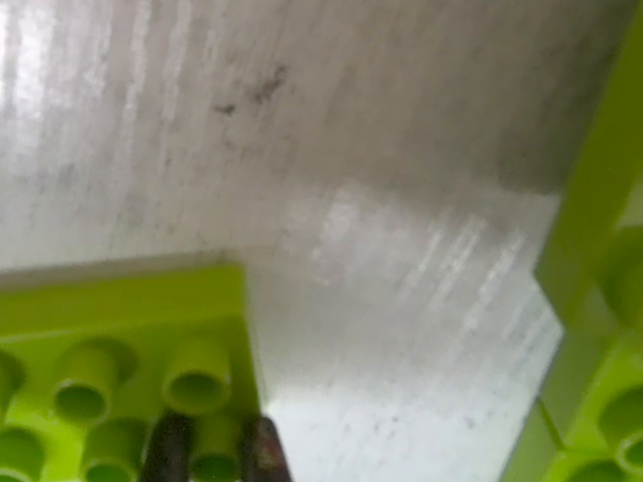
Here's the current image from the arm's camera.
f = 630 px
What depth does the camera see the spot at pixel (255, 254) at?
4 inches
Estimate the distance from the camera to the loose lime brick @ (43, 333).
A) 3 inches
B) 6 inches
A
Calculate the distance from the spot at pixel (385, 109) to the spot at pixel (265, 218).
1 inch
Let me know the depth of the spot at pixel (188, 174).
3 inches
Has the spot at pixel (385, 109) got more than 1.4 inches of space between it and the camera?
A) No
B) Yes
B
